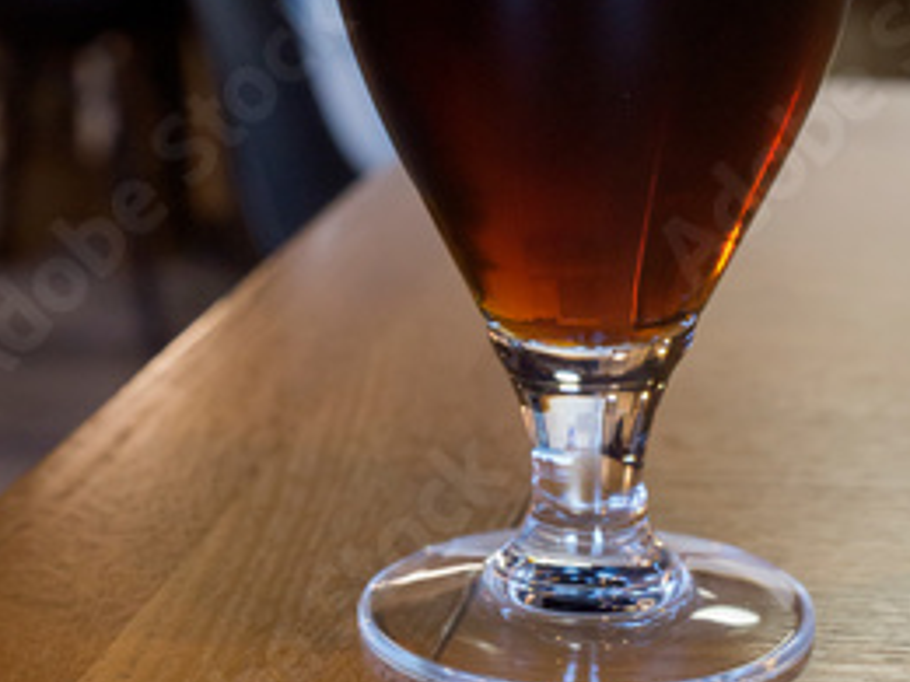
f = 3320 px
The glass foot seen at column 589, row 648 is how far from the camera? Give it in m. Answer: 0.455 m
